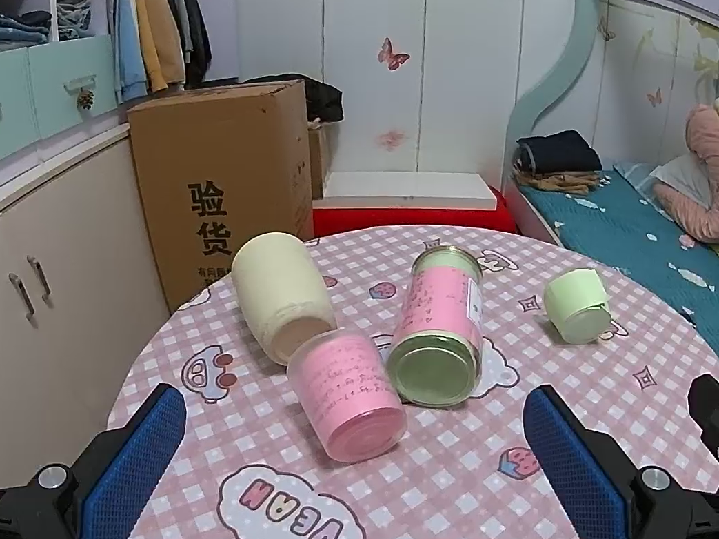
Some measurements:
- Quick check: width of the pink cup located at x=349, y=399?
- My estimate is 6 centimetres.
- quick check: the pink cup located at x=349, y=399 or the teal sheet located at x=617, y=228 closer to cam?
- Going with the pink cup.
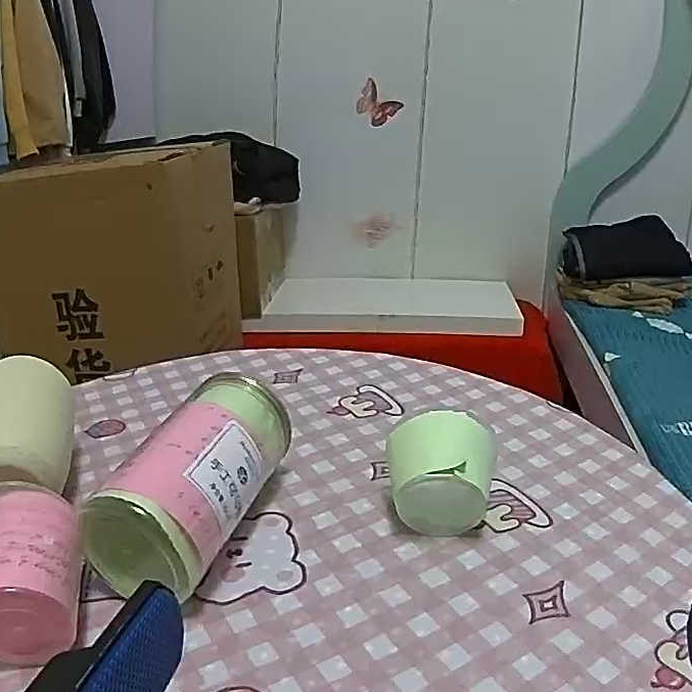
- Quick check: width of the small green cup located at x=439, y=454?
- My estimate is 5 centimetres.
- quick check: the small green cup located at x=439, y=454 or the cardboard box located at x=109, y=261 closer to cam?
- Going with the small green cup.
